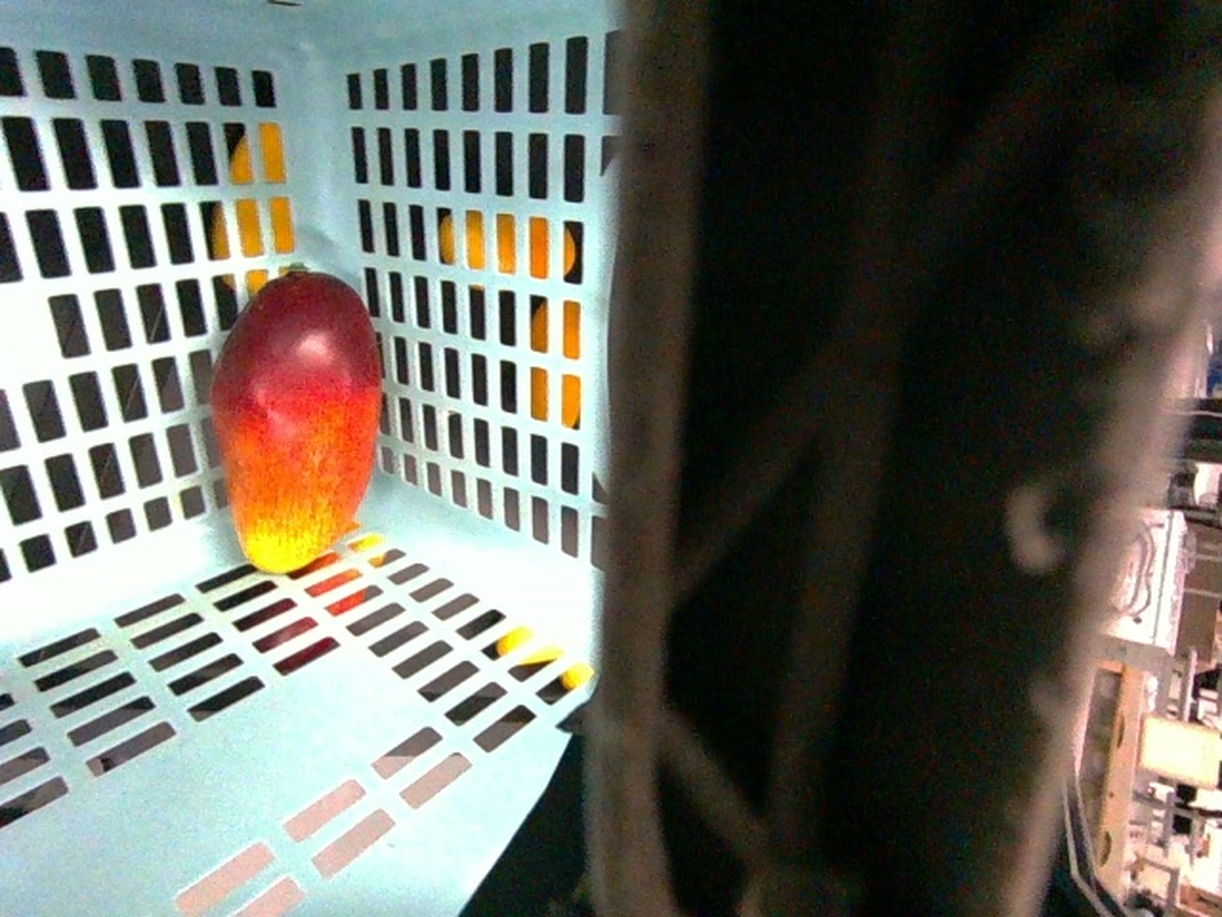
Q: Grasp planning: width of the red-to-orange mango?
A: 5.9 cm
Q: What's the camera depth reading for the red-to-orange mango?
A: 27.3 cm
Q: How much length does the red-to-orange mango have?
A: 11.5 cm
